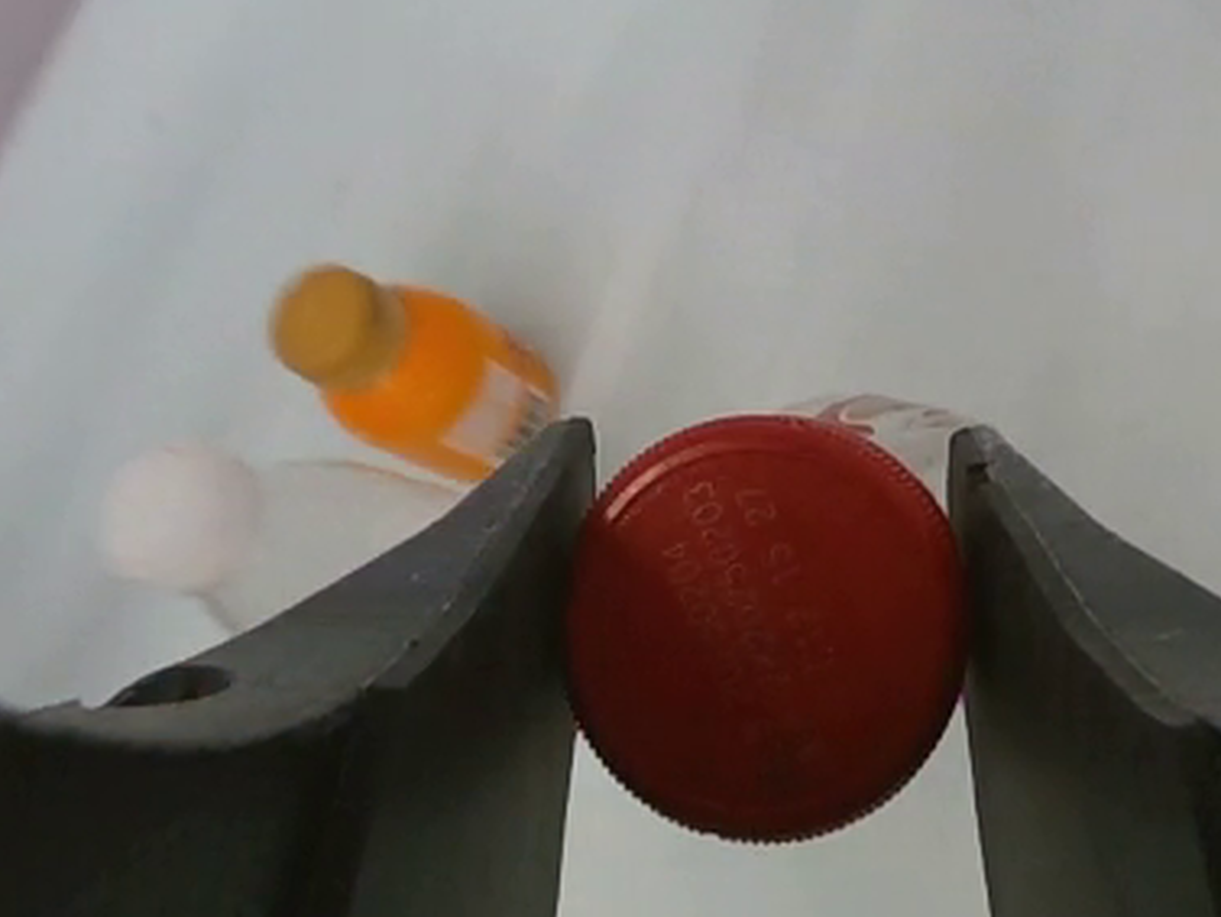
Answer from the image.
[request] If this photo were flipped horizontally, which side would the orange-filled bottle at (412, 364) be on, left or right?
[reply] right
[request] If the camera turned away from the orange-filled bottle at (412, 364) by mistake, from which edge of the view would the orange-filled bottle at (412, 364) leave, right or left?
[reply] left
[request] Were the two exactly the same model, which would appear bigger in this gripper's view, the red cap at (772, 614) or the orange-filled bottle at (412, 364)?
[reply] the red cap
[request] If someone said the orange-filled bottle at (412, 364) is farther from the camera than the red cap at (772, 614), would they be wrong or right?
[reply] right
